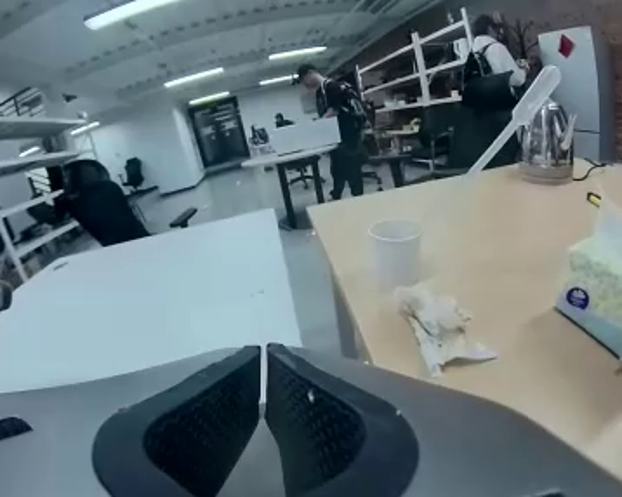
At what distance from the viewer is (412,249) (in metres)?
0.322

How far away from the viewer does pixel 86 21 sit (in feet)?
4.413

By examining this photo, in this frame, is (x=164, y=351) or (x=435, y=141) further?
(x=435, y=141)

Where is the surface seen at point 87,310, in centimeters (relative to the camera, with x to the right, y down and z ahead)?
(-40.9, 12.8, 38.2)

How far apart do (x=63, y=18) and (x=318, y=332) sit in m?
3.941

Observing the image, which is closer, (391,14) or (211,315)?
(211,315)

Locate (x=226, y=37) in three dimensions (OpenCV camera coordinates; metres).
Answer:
(-1.331, -3.644, 3.530)

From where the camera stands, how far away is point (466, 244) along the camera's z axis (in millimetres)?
412

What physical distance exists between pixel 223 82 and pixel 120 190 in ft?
15.878

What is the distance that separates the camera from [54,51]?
6.137 ft

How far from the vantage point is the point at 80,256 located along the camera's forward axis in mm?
656

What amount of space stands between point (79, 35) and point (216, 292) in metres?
4.082

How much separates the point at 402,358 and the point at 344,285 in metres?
0.141

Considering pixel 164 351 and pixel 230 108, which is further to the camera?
pixel 230 108

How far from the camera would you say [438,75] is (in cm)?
314.7

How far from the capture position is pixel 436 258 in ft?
1.295

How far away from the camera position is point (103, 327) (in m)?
0.333

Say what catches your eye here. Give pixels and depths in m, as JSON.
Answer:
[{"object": "tissue", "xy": [440, 318], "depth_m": 0.248}, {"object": "cup", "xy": [393, 252], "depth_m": 0.326}]
